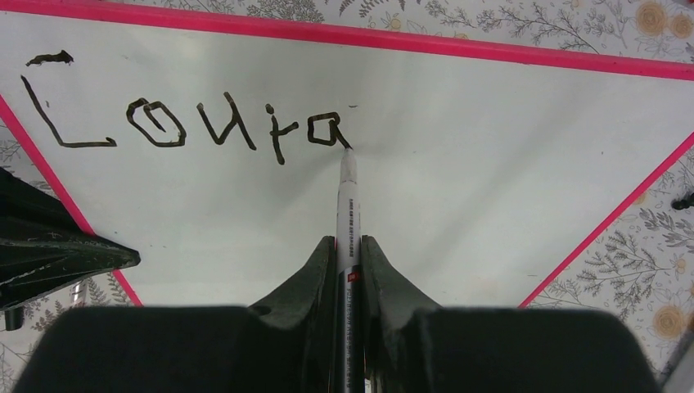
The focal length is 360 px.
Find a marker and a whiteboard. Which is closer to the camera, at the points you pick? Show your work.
Marker: at (348, 368), depth ≈ 9.1 cm
Whiteboard: at (504, 149), depth ≈ 18.7 cm
Comparison: 9.1 < 18.7
Answer: marker
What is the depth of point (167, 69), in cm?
14.8
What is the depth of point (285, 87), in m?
0.16
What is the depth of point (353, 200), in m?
0.14
